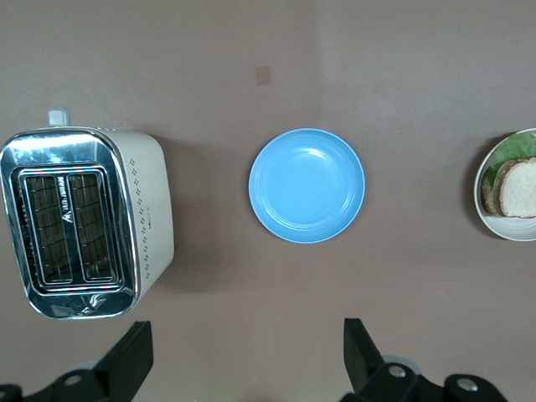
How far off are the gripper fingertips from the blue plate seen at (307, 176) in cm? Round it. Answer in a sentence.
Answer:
Distance is 43cm.
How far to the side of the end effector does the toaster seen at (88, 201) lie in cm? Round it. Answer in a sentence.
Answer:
I'd say 23cm to the left.
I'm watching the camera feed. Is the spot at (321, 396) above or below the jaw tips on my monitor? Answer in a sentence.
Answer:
The spot at (321, 396) appears below the jaw tips in the camera image.
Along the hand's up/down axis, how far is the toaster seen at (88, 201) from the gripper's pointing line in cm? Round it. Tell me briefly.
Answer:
Target offset 4cm up.
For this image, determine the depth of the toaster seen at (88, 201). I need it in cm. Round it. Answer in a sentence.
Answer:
I'd estimate 42cm.
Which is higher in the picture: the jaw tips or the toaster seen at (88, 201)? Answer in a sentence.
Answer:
In the picture, the toaster seen at (88, 201) appears higher than the jaw tips.
